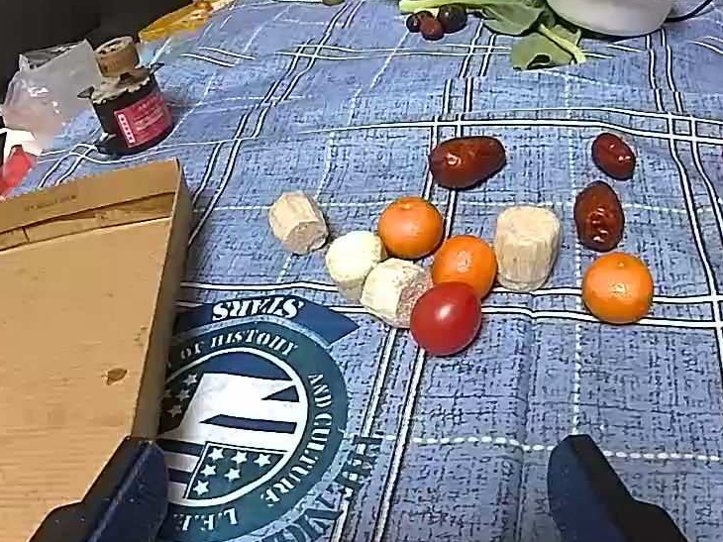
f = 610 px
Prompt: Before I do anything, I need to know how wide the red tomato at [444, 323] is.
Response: around 3.0 centimetres

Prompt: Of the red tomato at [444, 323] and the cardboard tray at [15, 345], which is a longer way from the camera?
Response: the cardboard tray

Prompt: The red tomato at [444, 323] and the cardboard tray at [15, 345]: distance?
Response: around 24.0 centimetres

